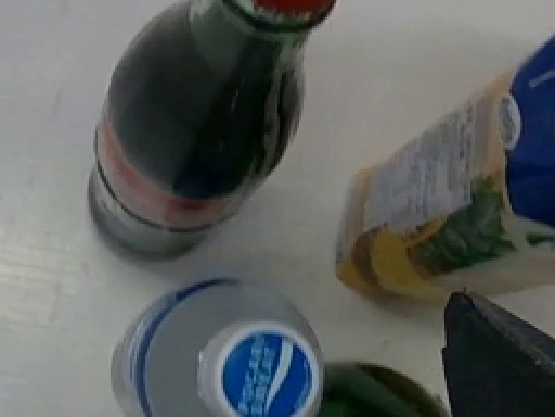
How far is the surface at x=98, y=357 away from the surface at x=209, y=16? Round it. It comes to 0.27 meters.
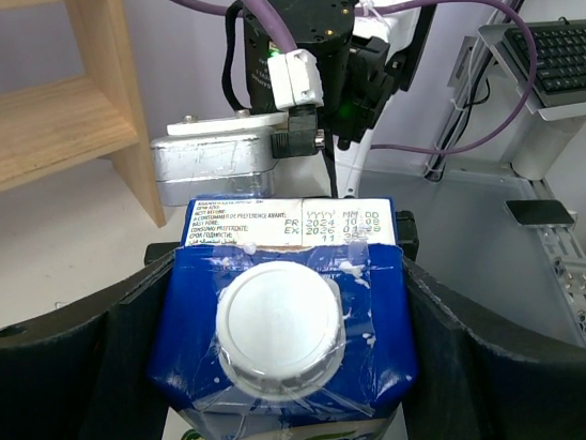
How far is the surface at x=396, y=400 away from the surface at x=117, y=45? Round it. It comes to 0.54 meters.
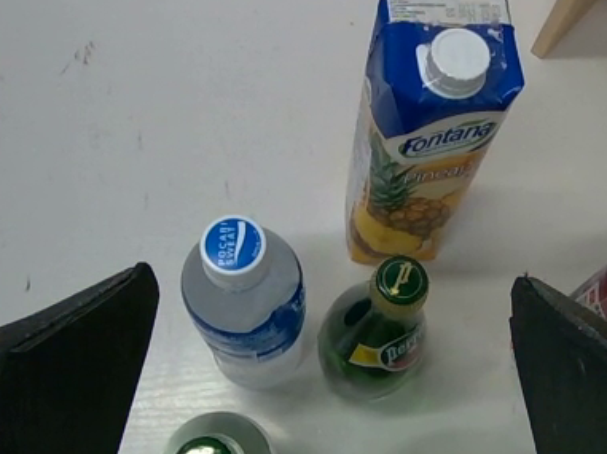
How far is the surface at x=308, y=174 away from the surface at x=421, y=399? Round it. It comes to 0.20 meters.
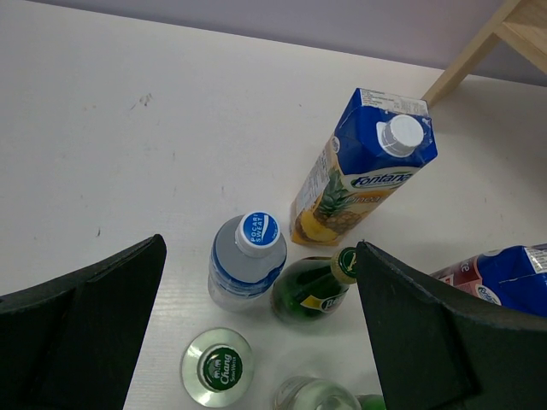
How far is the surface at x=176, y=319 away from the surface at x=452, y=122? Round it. It comes to 0.58 meters.
